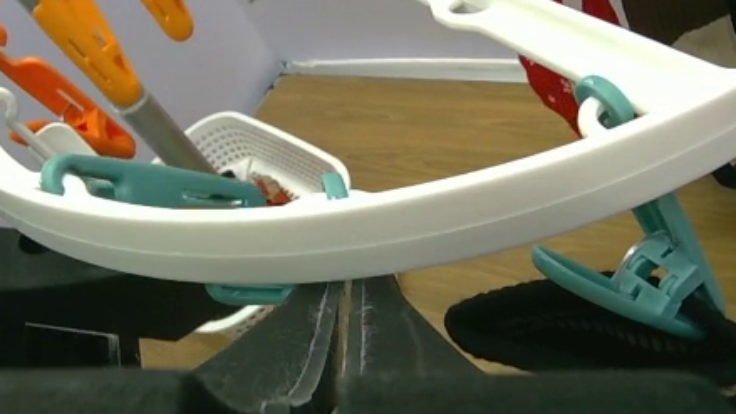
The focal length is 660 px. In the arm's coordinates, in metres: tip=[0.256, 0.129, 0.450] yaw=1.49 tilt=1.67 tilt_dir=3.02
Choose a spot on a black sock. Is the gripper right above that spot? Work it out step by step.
Black sock: at (532, 326)
Spot straight below the gripper: below the picture
Error right in the picture: about 0.030 m
Error up in the picture: about -0.002 m
Picture right, in the arm's axes = (cos(yaw), sin(yaw)) = (cos(1.49), sin(1.49)) = (0.081, 0.997)
Picture up, in the arm's axes = (-sin(yaw), cos(yaw)) = (-0.997, 0.081)
Move = error right * picture right + error up * picture up = 0.030 * (0.081, 0.997) + (-0.002) * (-0.997, 0.081) = (0.004, 0.030) m
New position = tip + move = (0.256, 0.129) + (0.004, 0.030) = (0.260, 0.159) m
Distance to move = sqrt(0.004^2 + 0.030^2) = 0.030 m
Lined up (within 0.02 m)? 0.030 >= 0.02, so no
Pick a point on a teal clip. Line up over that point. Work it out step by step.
Teal clip: at (577, 279)
Spot straight below the gripper: below the picture
Error right in the picture: about 0.045 m
Error up in the picture: about -0.001 m
Picture right, in the arm's axes = (cos(yaw), sin(yaw)) = (cos(1.49), sin(1.49)) = (0.081, 0.997)
Picture up, in the arm's axes = (-sin(yaw), cos(yaw)) = (-0.997, 0.081)
Move = error right * picture right + error up * picture up = 0.045 * (0.081, 0.997) + (-0.001) * (-0.997, 0.081) = (0.005, 0.045) m
New position = tip + move = (0.256, 0.129) + (0.005, 0.045) = (0.261, 0.174) m
Distance to move = sqrt(0.005^2 + 0.045^2) = 0.045 m
Lined up before the move (within 0.02 m)? 0.045 >= 0.02, so no
